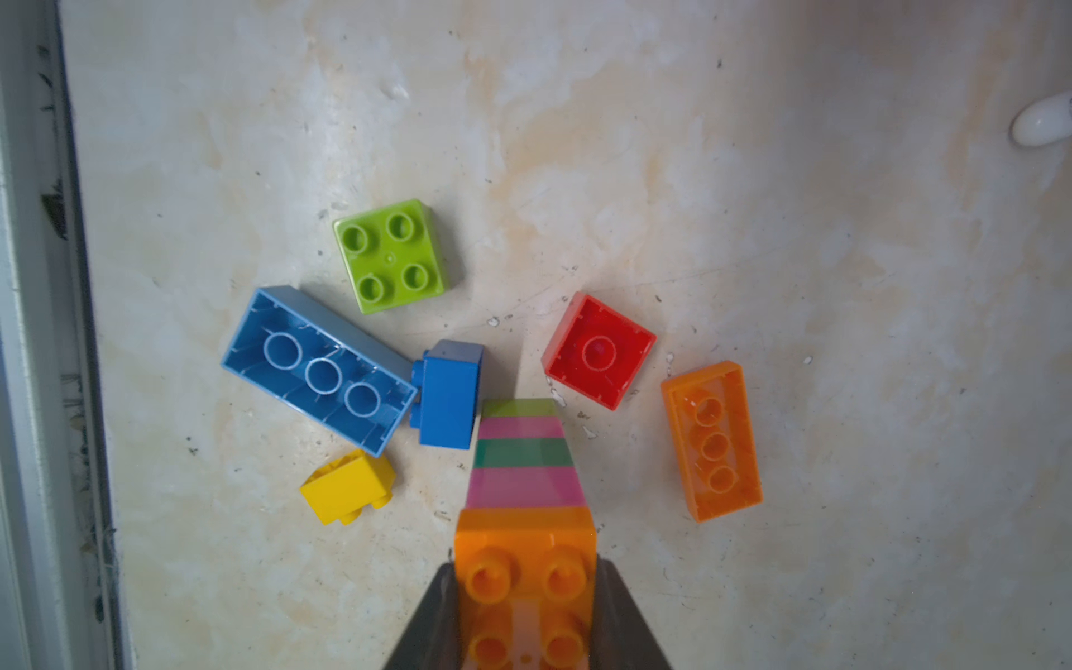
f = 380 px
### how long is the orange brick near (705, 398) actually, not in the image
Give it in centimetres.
Probably 6.1 cm.

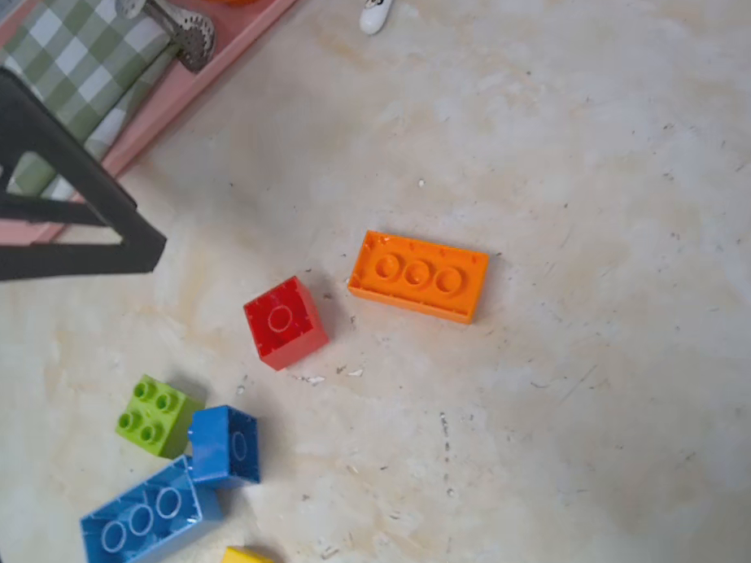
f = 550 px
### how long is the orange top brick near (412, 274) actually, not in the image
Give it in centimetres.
Probably 6.4 cm.

